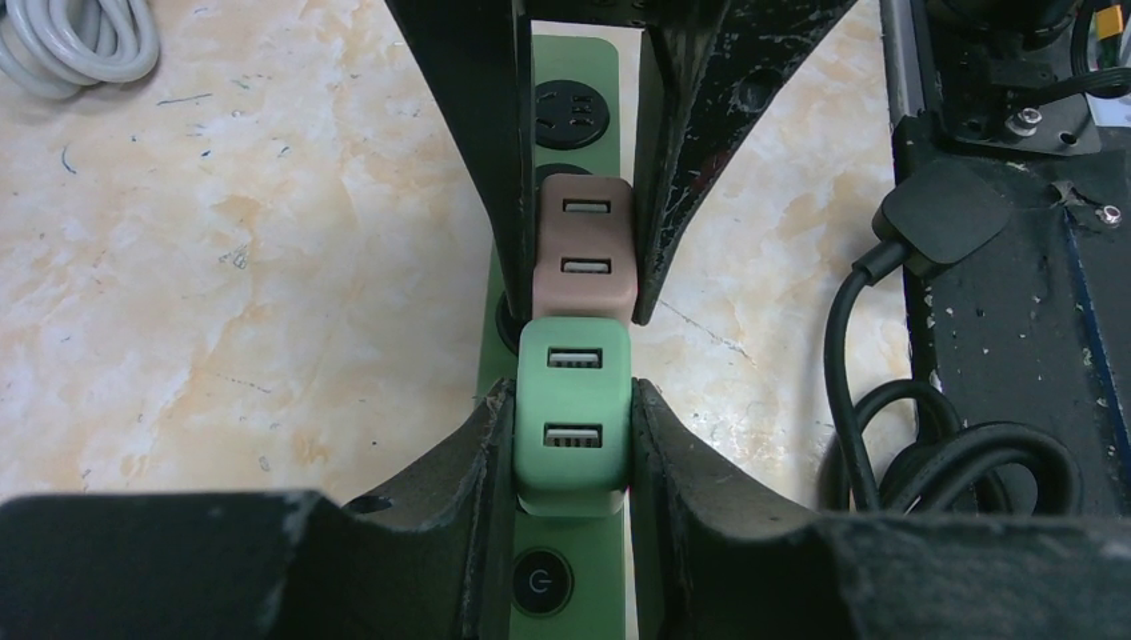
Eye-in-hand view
Physically, the green USB plug at pixel (574, 418) is about two inches in length.
From the viewpoint of this photo, the pink USB plug at pixel (582, 247) is six inches away.
Side to side, the width of the green USB plug at pixel (574, 418) is about one inch.
Of the two, the green USB plug at pixel (574, 418) and the green power strip, the farther is the green power strip.
As the crow flies, the green power strip at pixel (578, 60) to the pink USB plug at pixel (582, 247) is five inches.
